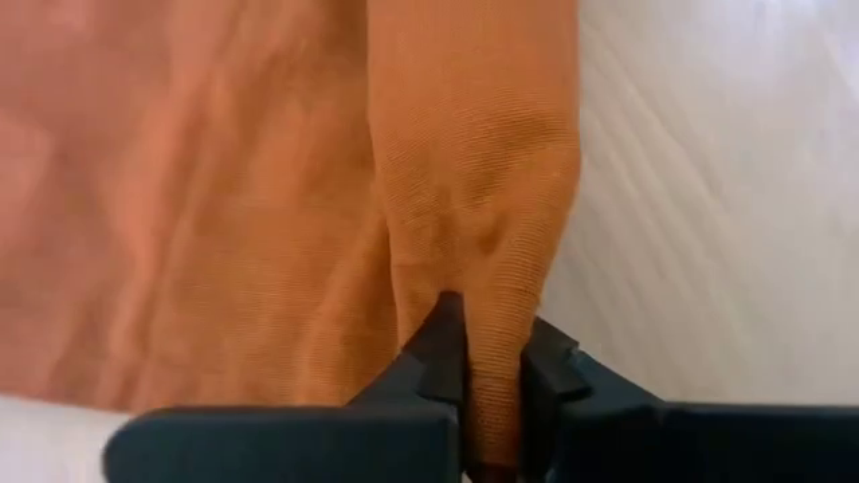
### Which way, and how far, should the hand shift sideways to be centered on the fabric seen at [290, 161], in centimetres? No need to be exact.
Maybe 5 cm to the left.

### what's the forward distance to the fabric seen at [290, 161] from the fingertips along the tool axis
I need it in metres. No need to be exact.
Close to 0.03 m.

